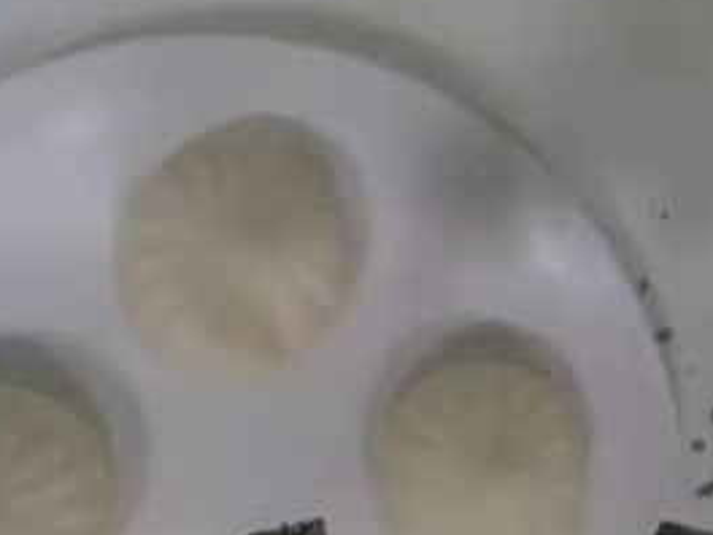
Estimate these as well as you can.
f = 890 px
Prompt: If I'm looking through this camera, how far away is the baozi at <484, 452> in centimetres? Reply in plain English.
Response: In this image, the depth of the baozi at <484, 452> is roughly 32.8 centimetres.

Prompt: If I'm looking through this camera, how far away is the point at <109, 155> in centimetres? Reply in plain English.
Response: In this image, the depth of the point at <109, 155> is roughly 31.2 centimetres.

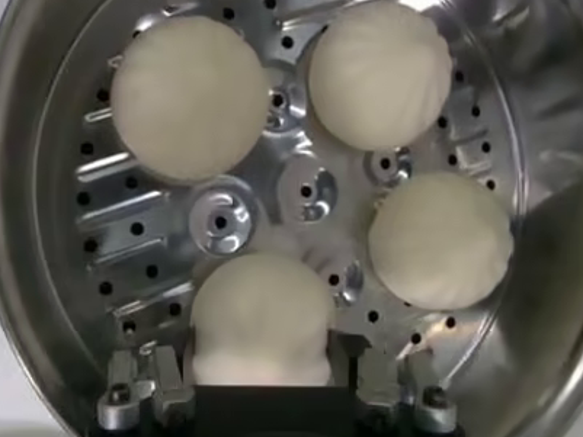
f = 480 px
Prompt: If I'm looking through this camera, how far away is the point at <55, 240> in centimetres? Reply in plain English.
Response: In this image, the depth of the point at <55, 240> is roughly 21.6 centimetres.

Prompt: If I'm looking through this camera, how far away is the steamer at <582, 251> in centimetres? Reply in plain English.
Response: In this image, the depth of the steamer at <582, 251> is roughly 25.8 centimetres.

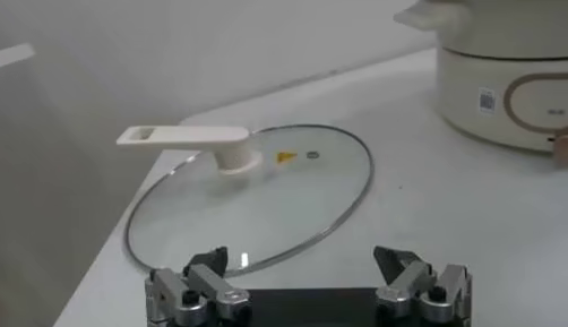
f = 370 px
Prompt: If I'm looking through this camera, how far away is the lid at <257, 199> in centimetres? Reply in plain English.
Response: In this image, the depth of the lid at <257, 199> is roughly 39.2 centimetres.

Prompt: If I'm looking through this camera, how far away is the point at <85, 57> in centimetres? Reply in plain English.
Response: In this image, the depth of the point at <85, 57> is roughly 69.0 centimetres.

